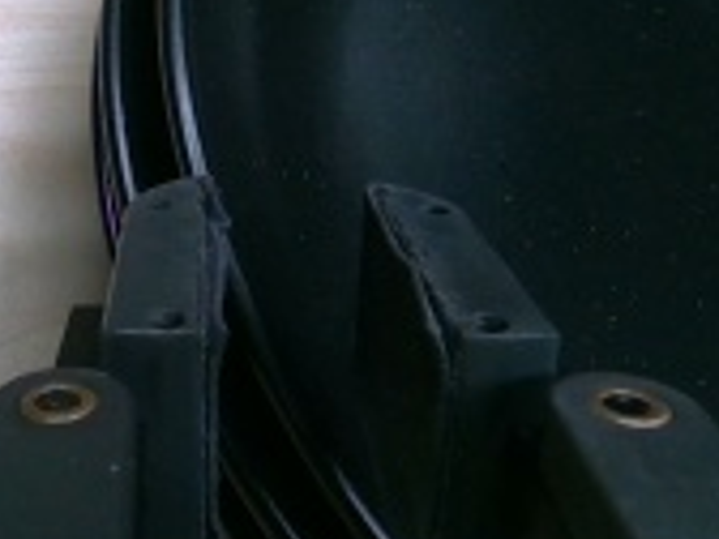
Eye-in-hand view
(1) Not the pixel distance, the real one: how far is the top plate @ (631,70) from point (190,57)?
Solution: ~12.3 centimeters
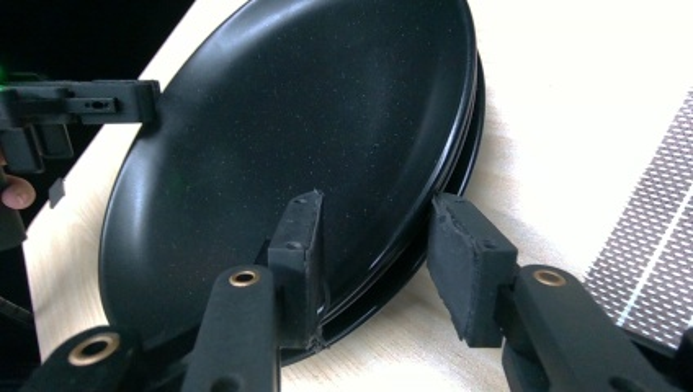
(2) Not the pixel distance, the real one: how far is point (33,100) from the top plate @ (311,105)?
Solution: ~15.1 centimeters
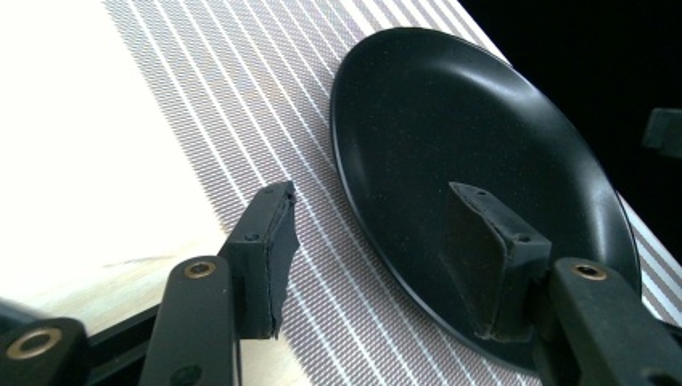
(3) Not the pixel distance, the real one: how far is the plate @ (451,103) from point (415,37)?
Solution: ~5.0 centimeters
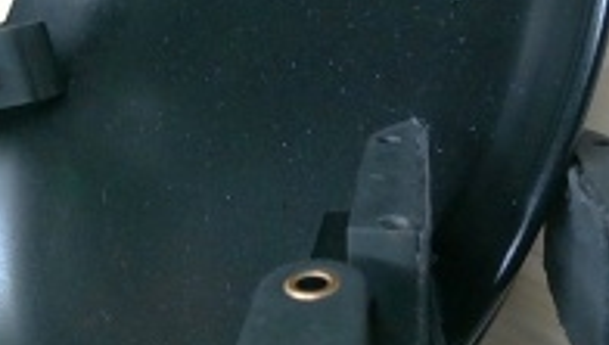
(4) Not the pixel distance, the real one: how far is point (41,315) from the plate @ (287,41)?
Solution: ~10.7 centimeters
